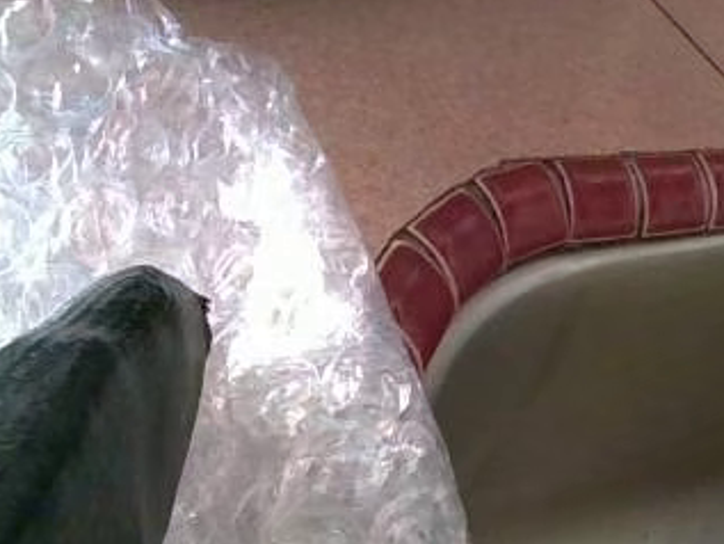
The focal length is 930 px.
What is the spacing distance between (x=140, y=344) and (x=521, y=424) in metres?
0.155

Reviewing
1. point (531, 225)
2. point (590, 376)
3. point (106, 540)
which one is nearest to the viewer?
point (106, 540)

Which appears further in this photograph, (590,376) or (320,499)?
(590,376)

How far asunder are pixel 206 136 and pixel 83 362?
0.070 m

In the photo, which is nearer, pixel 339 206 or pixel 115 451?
pixel 115 451

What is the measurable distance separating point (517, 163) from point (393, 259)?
0.042 metres

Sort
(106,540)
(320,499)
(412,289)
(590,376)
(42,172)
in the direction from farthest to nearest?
(590,376) → (412,289) → (42,172) → (320,499) → (106,540)

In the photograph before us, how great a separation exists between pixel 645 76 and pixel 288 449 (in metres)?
0.171

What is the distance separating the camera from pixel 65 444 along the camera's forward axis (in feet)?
0.224

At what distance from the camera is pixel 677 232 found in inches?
7.98

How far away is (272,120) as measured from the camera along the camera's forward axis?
5.77 inches

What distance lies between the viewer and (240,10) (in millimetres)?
215

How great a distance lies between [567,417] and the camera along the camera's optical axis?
230 mm

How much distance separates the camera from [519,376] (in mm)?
205

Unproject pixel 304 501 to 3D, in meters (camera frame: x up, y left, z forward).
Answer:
(-0.024, 0.006, 0.098)

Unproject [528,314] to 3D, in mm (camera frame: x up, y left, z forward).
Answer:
(-9, -36, 192)

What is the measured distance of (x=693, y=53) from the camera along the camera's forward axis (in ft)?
0.811

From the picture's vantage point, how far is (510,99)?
0.700 feet

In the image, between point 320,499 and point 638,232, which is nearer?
point 320,499

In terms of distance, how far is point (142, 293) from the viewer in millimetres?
90

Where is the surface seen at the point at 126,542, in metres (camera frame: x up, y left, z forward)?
(-0.022, 0.019, 0.076)
